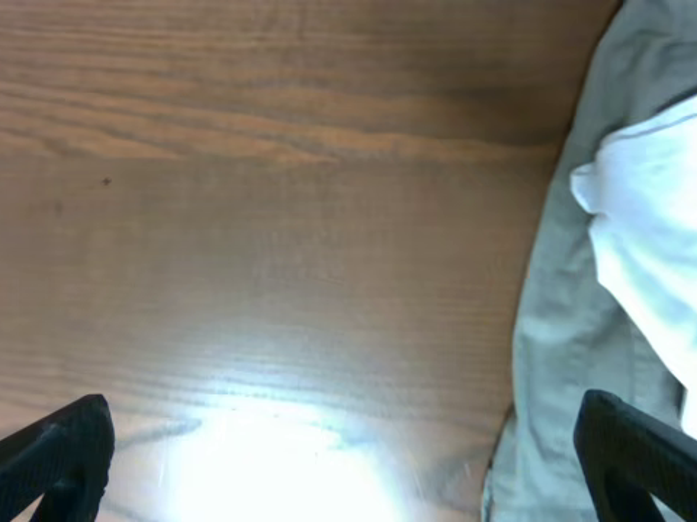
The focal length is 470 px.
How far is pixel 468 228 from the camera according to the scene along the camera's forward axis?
310 millimetres

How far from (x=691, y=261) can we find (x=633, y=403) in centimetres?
8.7

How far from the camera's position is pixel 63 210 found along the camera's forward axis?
323 mm

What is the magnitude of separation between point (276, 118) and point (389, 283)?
0.14 m

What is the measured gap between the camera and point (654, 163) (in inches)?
10.87

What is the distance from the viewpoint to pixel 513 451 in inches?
11.20

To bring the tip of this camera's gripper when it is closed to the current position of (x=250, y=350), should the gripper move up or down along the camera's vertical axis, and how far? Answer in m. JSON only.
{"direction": "down", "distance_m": 0.025}

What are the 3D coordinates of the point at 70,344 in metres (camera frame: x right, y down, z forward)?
(-0.193, 0.058, 0.321)

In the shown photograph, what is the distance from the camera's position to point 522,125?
0.31 metres

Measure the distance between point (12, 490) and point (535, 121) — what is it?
322 millimetres

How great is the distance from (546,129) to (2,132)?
1.234 feet

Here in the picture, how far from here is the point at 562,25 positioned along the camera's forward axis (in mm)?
309

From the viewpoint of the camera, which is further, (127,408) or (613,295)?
(127,408)

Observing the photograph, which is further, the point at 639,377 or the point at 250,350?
the point at 250,350

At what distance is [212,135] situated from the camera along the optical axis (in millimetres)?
320

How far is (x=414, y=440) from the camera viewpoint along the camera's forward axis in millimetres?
308

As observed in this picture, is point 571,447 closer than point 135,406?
Yes

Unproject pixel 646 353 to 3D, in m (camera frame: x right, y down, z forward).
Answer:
(0.169, 0.052, 0.269)

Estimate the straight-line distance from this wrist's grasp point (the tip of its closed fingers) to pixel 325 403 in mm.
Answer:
226

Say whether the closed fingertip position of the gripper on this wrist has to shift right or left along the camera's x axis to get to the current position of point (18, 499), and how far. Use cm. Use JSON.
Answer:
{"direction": "left", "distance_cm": 4.7}

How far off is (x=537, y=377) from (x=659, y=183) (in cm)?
13.4

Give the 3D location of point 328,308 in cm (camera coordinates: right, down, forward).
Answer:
(-1.3, 3.1, 31.3)

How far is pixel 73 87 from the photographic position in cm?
32.5

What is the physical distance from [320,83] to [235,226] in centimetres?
11.2

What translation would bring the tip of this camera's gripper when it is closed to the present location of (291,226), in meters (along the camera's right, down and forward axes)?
(-0.037, -0.057, 0.221)
